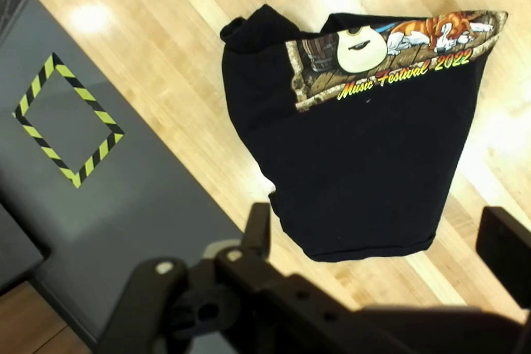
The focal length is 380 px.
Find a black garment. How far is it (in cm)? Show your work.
Pixel: (368, 162)
Endpoints: (357, 260), (364, 14)
Size in pixels = √((364 - 357)² + (260 - 14)²) = 246 px
Actual size ≈ 31.4 cm
Distance from the camera = focal length × actual size / size in pixels = 380 × 31.4 / 246 = 48.5 cm
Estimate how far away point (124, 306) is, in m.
0.09
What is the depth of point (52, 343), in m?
1.92
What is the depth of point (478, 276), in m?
0.52
